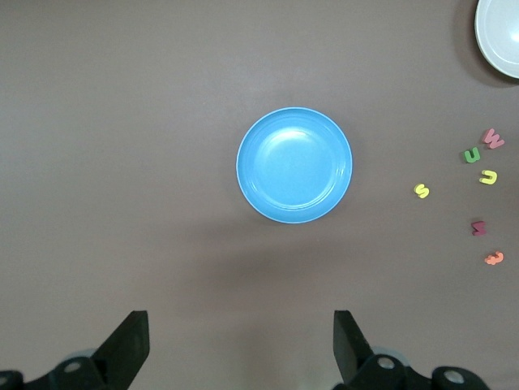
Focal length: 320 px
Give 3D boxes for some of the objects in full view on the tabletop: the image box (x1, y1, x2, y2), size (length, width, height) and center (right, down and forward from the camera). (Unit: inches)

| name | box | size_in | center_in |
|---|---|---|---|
| blue plate | [237, 107, 353, 223] | [7.6, 7.6, 0.8] | [2.4, -1.9, 21.6] |

